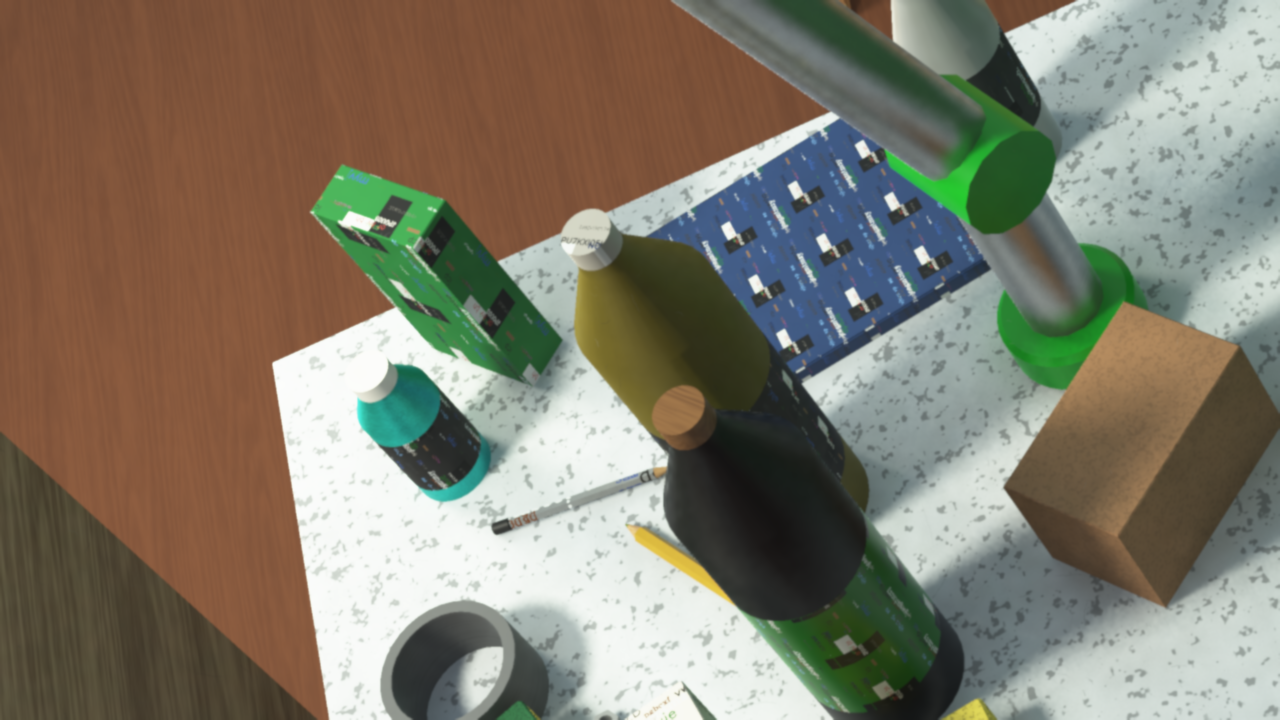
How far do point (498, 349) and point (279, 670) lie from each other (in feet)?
3.75

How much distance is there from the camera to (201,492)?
11.899 ft

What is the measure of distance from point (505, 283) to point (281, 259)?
1397 millimetres

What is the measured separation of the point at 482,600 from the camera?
2.35 metres

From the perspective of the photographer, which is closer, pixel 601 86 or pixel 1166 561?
pixel 1166 561

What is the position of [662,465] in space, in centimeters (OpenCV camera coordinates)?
(1.4, 6.6, 234.9)

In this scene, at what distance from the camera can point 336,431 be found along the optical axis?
2.48 m

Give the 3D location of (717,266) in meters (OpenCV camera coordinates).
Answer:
(0.049, -0.060, 2.397)

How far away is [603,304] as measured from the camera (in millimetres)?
2072

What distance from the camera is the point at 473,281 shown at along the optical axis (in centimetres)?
235.0

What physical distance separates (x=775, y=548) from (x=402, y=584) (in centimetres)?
45.0

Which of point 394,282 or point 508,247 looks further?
point 508,247

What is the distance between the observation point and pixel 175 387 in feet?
12.18

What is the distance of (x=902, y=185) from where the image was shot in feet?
7.77

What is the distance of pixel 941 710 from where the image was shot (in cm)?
216.5

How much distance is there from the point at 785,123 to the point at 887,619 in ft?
4.96

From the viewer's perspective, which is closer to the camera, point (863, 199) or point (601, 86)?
point (863, 199)

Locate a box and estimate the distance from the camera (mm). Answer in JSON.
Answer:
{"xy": [437, 274], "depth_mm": 2321}
